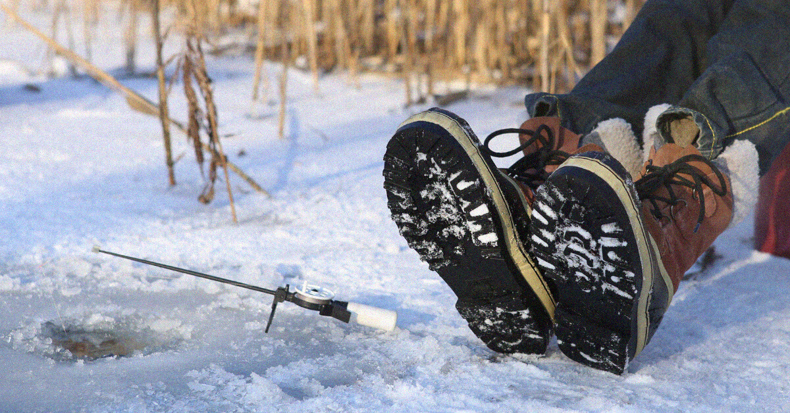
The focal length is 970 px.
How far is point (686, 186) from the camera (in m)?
1.139
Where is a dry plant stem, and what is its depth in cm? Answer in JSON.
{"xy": [212, 119], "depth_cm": 165.4}
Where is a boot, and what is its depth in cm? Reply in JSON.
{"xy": [476, 222], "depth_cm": 109.5}
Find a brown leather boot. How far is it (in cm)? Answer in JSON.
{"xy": [623, 244], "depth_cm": 102.4}
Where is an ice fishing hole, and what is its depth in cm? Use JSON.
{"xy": [102, 337], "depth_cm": 119.4}
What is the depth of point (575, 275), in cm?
106.2
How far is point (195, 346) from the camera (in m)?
1.174
